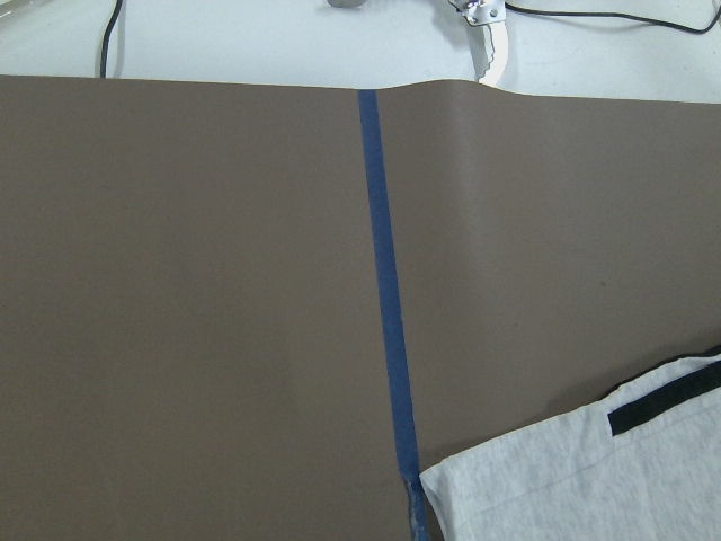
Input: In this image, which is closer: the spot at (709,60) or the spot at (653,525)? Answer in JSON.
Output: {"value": "spot at (653,525)"}
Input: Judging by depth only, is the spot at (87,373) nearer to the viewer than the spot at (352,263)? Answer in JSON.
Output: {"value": true}
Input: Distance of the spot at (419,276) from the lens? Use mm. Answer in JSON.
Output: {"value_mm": 266}
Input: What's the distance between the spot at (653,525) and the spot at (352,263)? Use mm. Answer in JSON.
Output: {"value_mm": 195}
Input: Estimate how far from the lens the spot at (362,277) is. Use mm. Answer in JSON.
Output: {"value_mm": 260}
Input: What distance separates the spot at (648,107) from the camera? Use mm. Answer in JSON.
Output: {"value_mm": 329}
